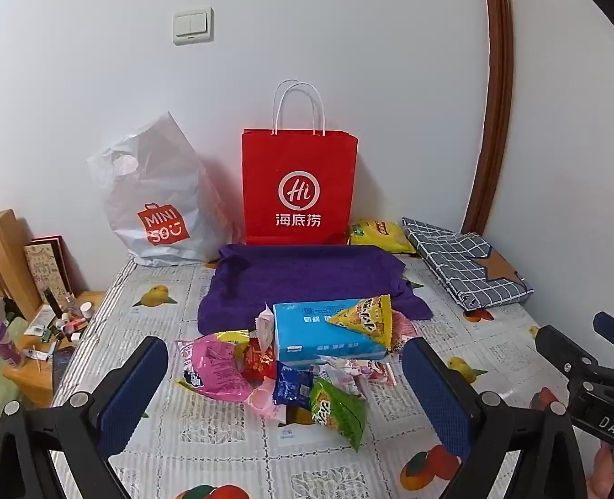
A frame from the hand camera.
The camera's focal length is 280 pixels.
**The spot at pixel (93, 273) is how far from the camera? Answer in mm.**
683 mm.

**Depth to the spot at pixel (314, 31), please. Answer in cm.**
Depth: 48.1 cm.

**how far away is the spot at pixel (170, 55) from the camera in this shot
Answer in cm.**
44.9 cm from the camera.

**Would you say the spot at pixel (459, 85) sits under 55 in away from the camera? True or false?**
True

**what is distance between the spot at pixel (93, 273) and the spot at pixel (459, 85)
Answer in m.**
Straight line: 1.196 m.

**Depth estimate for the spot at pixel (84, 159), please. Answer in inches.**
I'd say 20.3 in.

